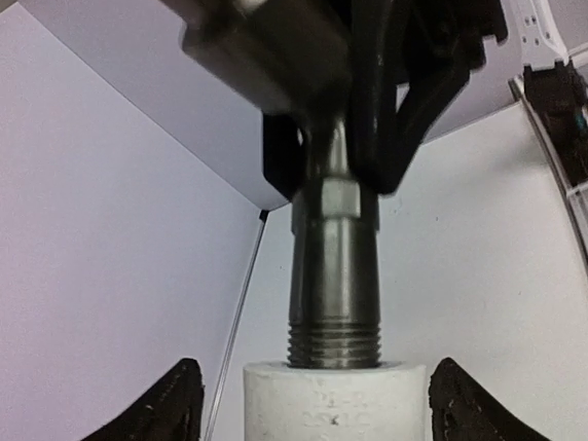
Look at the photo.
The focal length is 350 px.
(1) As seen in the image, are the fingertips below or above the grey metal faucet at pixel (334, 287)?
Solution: Below
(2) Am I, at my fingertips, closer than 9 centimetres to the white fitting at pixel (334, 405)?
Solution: Yes
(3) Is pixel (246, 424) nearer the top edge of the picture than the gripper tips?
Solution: No
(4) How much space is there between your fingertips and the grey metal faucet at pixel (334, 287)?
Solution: 43 millimetres
